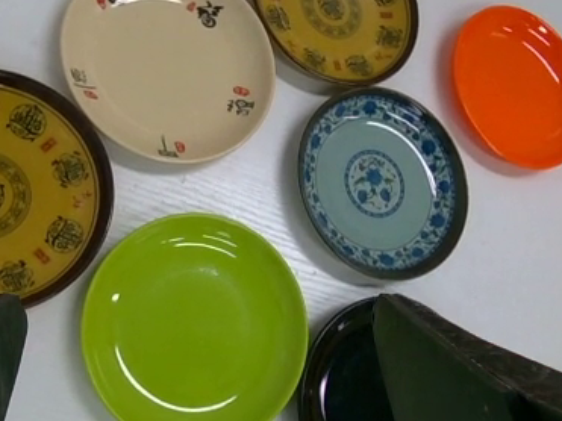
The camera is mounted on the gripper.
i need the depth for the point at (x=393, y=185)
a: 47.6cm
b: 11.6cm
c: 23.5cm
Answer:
a
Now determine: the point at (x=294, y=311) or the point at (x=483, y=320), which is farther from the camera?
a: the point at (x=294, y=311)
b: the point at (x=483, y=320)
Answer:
b
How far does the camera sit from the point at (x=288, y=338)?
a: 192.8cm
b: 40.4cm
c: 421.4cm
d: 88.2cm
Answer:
b
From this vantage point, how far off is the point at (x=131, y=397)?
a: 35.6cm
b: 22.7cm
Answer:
a
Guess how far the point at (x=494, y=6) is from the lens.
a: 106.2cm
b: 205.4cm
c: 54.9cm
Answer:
c
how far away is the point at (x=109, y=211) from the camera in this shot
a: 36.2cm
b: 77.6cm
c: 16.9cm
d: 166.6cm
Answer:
a
